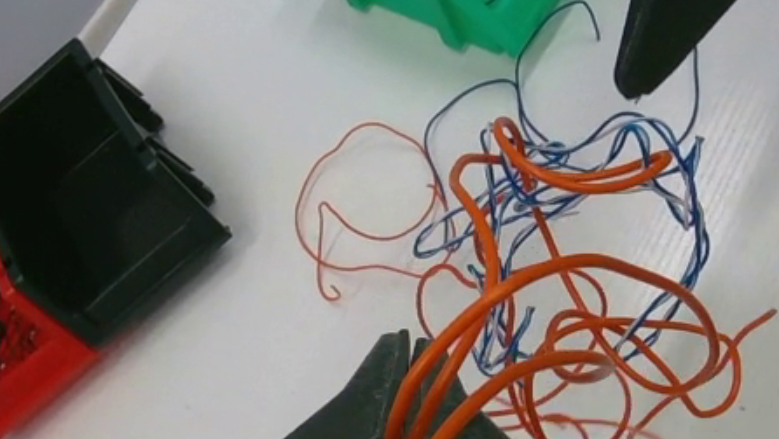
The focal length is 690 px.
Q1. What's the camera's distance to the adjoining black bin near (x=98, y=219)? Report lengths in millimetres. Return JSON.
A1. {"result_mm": 515}

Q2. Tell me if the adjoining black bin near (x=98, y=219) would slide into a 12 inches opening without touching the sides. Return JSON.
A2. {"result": true}

